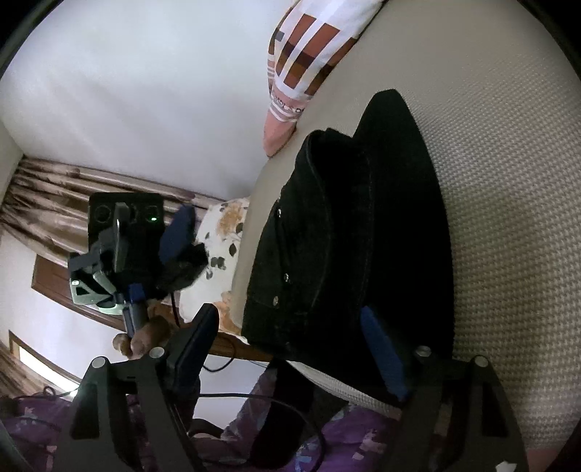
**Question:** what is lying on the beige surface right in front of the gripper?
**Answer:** a folded black cloth is lying on it.

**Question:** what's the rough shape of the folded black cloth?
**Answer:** long and roughly rectangular

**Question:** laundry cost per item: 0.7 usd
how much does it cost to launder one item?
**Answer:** 0.7 usd

**Question:** The surface at [119, 142] closer than 400 millimeters to the lens? Reply YES or NO.
**Answer:** NO

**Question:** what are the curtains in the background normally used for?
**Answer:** they're used to cover a window and block light.

**Question:** I'd like the distance from the camera to the floral pillow at [225, 232]. A rough figure will do. Reply in plain English.
**Answer:** 961 millimeters.

